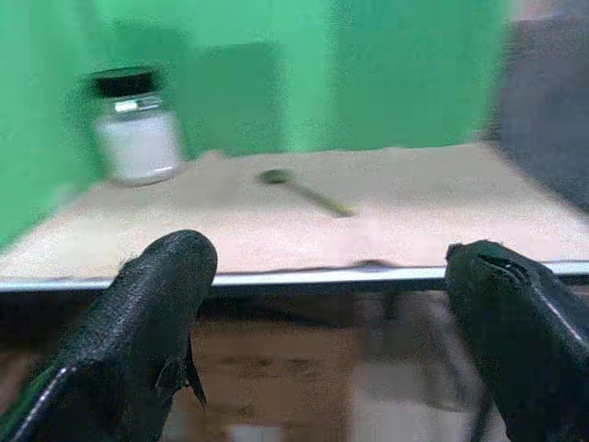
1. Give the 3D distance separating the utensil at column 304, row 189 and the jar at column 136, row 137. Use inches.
9.8 in
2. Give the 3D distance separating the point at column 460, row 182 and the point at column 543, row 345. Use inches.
19.3 in
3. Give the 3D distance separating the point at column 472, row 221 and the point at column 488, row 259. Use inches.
14.9 in
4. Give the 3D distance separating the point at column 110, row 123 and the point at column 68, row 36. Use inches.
5.2 in
